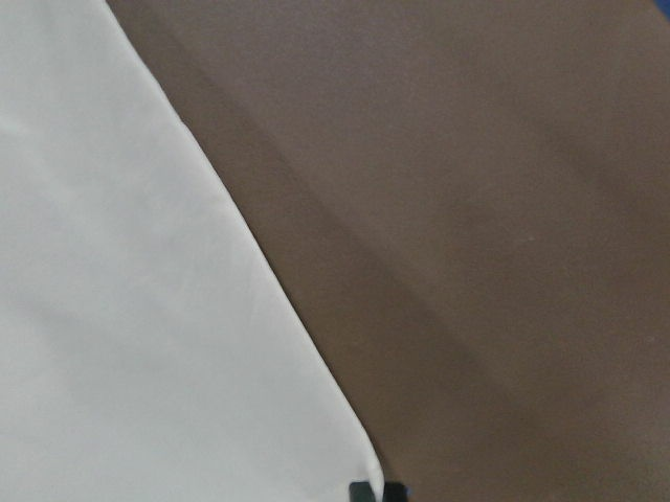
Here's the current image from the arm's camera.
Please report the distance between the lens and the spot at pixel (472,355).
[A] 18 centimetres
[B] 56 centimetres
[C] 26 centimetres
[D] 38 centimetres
A
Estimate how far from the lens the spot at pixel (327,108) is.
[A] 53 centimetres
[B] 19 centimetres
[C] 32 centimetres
B
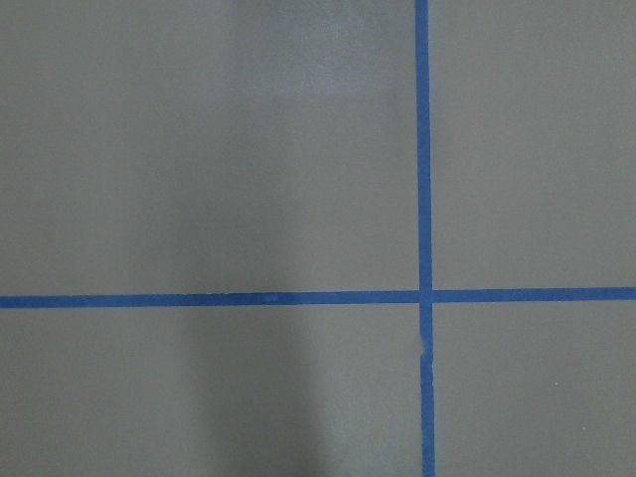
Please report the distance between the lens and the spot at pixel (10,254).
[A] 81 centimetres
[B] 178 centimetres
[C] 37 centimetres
C
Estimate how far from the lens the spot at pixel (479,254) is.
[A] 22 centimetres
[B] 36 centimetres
B
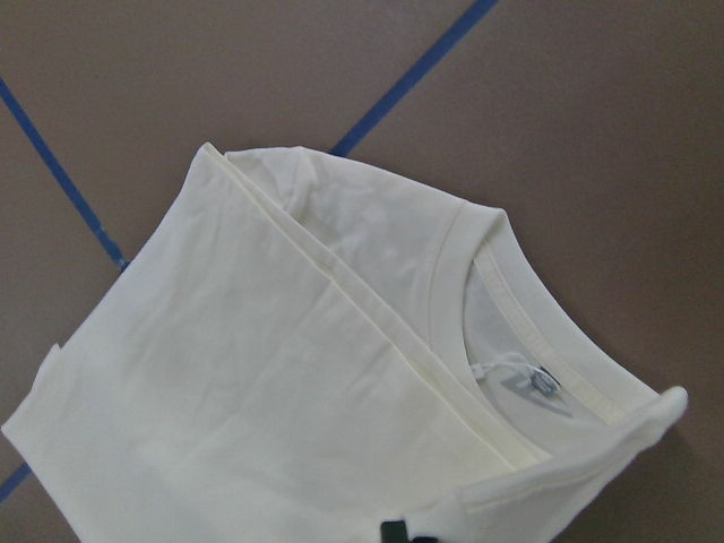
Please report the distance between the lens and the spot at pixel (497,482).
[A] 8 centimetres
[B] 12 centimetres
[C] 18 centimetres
C
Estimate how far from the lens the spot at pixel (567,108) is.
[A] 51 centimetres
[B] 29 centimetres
B
